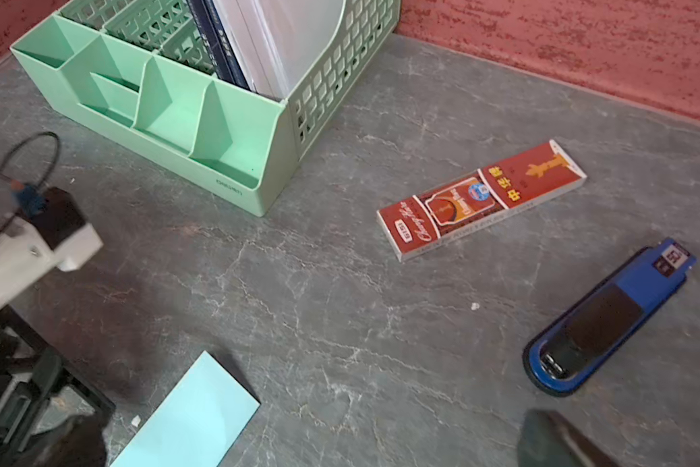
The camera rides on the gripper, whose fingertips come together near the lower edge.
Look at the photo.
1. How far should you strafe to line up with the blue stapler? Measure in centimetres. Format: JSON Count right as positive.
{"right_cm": 20.8}
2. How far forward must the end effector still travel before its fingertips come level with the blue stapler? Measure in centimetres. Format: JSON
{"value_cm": 17.8}
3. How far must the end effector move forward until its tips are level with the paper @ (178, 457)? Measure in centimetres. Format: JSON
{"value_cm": 15.3}
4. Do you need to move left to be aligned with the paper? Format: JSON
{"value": true}
